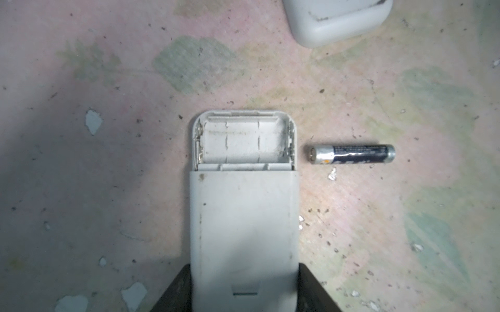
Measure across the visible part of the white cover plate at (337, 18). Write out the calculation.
Real size ~ 5.1 cm
Edges: (288, 24), (380, 24)
Size in pixels = 380 - 288 = 92 px
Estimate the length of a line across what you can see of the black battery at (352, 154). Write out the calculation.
Real size ~ 4.4 cm
Edges: (308, 154), (395, 154)
Size in pixels = 395 - 308 = 87 px
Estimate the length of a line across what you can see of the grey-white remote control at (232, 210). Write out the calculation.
Real size ~ 5.4 cm
Edges: (189, 210), (298, 210)
Size in pixels = 298 - 189 = 109 px
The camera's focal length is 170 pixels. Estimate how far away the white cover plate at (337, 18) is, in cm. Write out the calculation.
Depth = focal length * real size / size in pixels = 170 * 5.1 / 92 = 9.4 cm
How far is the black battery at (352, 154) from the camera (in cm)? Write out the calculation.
Depth = focal length * real size / size in pixels = 170 * 4.4 / 87 = 8.6 cm
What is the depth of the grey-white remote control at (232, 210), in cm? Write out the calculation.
Depth = focal length * real size / size in pixels = 170 * 5.4 / 109 = 8.4 cm
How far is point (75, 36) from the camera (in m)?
0.099
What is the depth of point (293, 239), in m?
0.087
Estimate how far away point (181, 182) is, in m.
0.099
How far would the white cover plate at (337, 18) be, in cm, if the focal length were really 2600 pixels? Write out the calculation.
Depth = focal length * real size / size in pixels = 2600 * 5.1 / 92 = 144.1 cm
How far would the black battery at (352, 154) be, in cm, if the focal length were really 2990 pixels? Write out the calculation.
Depth = focal length * real size / size in pixels = 2990 * 4.4 / 87 = 151.2 cm
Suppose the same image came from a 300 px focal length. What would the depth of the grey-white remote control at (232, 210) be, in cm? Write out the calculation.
Depth = focal length * real size / size in pixels = 300 * 5.4 / 109 = 14.9 cm
